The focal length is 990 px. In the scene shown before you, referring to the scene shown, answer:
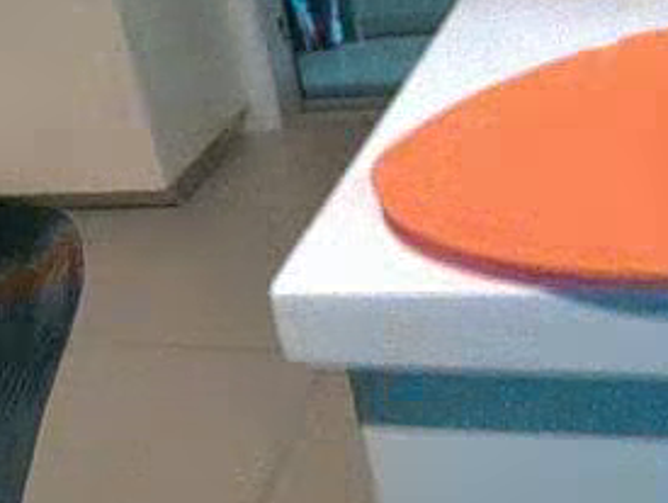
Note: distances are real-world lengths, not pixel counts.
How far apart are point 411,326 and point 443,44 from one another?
0.946ft

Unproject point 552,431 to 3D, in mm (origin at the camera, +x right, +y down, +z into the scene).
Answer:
(80, 65, 372)

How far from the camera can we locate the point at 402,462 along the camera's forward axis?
406 millimetres

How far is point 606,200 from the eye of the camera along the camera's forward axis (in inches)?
14.59

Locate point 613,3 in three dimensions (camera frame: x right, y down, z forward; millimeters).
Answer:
(175, -155, 611)

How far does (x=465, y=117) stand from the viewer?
452mm

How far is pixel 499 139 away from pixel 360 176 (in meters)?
0.063

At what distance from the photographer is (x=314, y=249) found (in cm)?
39.4

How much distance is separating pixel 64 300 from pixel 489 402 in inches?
11.65

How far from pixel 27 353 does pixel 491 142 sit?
0.360m

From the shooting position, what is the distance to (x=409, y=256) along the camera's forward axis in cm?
37.4

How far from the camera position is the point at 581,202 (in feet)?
1.217

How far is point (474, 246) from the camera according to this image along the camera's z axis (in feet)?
1.130

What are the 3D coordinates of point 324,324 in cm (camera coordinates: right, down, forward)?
(-0.4, 2.6, 36.9)

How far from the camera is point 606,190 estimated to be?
37.7cm

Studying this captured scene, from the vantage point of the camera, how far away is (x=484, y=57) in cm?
56.5
